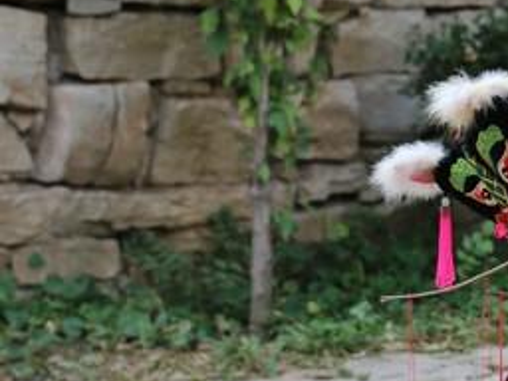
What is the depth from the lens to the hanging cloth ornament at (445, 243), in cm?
202.1
